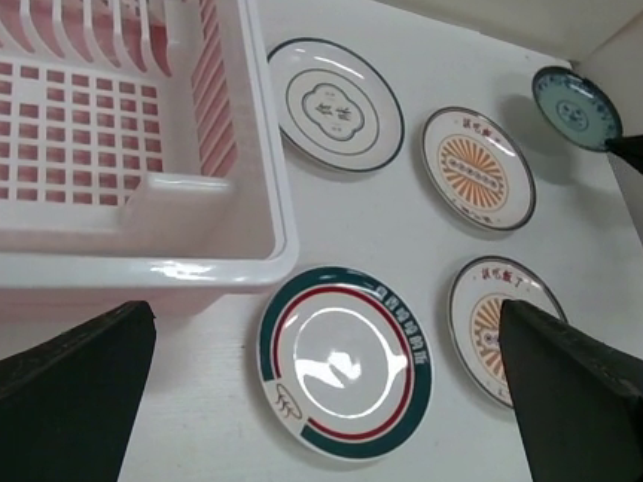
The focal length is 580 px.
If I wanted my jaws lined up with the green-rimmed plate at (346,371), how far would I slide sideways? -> 0.7 cm right
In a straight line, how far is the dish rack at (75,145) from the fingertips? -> Approx. 41.0 cm
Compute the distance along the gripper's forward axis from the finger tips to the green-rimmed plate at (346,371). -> Approx. 16.6 cm
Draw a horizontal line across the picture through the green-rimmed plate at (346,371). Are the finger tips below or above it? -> Above
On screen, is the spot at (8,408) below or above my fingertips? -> Below
